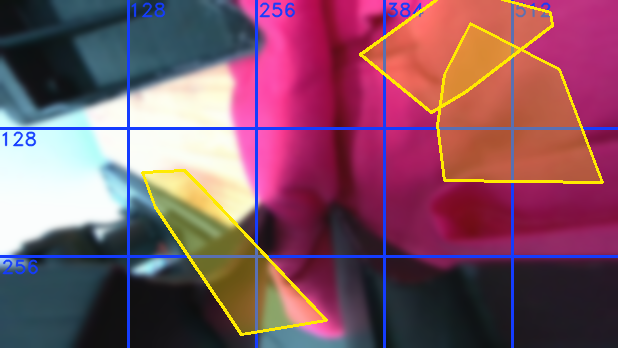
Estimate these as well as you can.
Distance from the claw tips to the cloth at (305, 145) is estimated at 4.3 cm.
